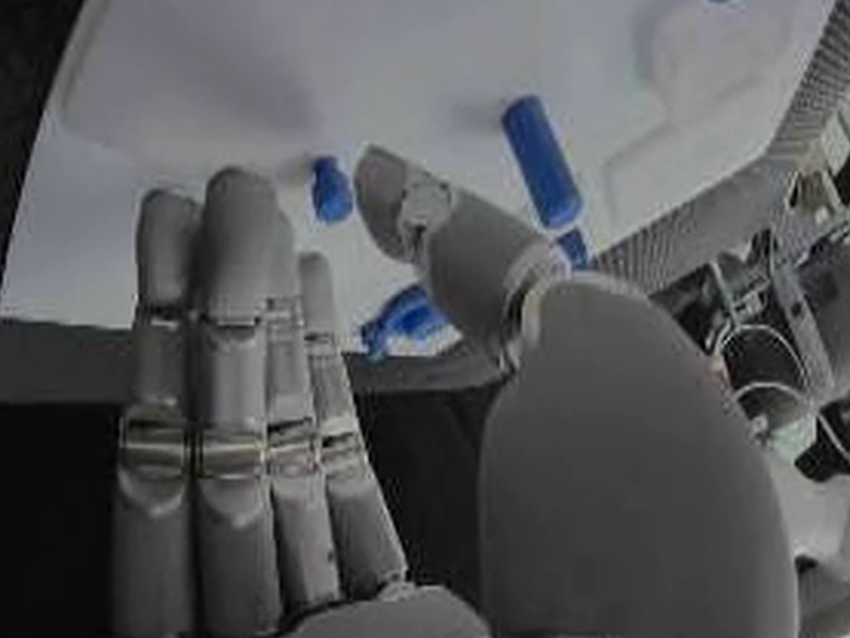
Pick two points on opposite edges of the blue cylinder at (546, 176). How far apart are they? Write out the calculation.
True span ≈ 3.9 cm
Edges: (517, 103), (566, 223)
Span in pixels = √((566 − 517)² + (223 − 103)²) = 130 px
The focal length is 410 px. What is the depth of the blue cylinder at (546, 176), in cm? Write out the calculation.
Depth = focal length × true span / span in pixels = 410 × 3.9 / 130 = 12.3 cm
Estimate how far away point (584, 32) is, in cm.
12.7
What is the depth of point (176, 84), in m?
0.087
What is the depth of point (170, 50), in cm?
7.9
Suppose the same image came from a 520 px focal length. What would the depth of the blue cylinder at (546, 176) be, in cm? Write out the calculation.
Depth = focal length × true span / span in pixels = 520 × 3.9 / 130 = 15.6 cm
